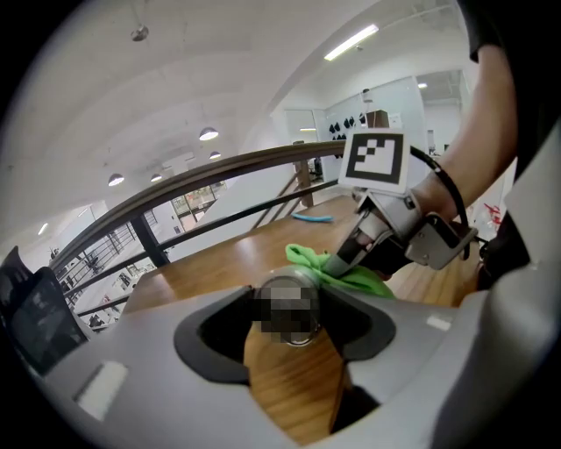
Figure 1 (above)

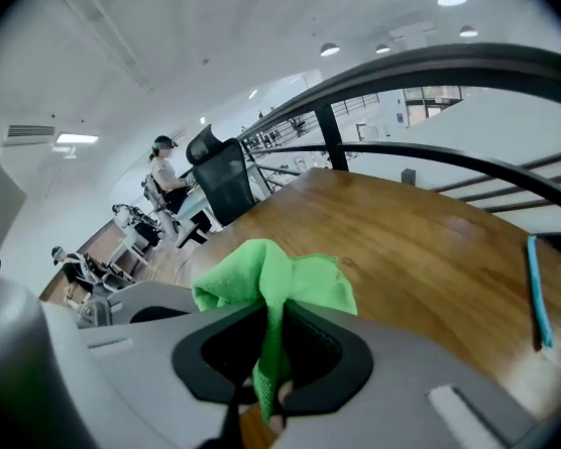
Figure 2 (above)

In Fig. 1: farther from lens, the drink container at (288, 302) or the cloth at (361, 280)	the cloth
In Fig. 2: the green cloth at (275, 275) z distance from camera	10.6 centimetres
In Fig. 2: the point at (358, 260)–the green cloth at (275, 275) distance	18.5 centimetres
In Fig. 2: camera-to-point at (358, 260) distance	23.4 centimetres
